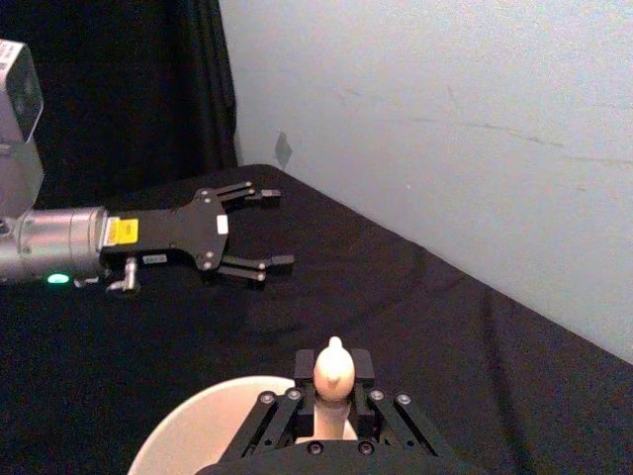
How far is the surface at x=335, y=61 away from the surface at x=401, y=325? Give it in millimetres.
around 388 millimetres

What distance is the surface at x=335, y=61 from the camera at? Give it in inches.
around 22.3 inches

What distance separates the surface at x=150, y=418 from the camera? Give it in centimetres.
around 31.8 centimetres

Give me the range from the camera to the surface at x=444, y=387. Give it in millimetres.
around 335 millimetres

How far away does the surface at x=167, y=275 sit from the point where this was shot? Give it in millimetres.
around 492 millimetres

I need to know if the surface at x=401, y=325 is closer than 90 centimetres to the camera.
yes

